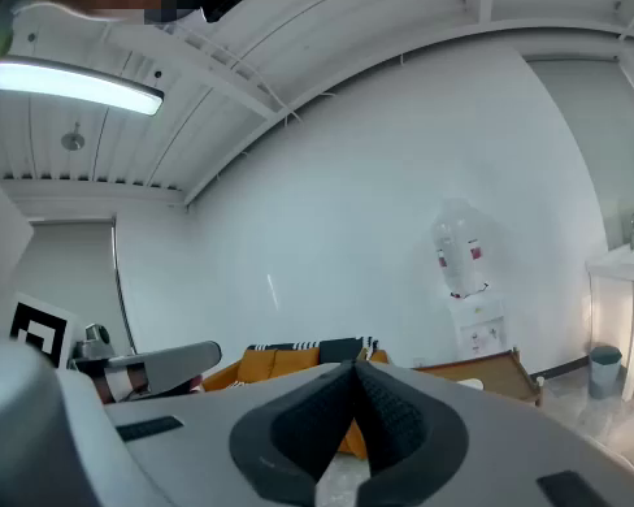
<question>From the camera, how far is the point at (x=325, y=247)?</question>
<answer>1.612 metres</answer>
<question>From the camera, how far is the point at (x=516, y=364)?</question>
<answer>0.422 metres</answer>
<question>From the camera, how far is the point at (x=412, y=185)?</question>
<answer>1.219 metres</answer>
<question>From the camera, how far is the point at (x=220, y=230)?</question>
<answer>2.460 metres</answer>
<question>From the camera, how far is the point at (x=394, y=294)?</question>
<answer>1.303 metres</answer>
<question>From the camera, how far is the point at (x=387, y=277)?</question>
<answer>1.329 metres</answer>
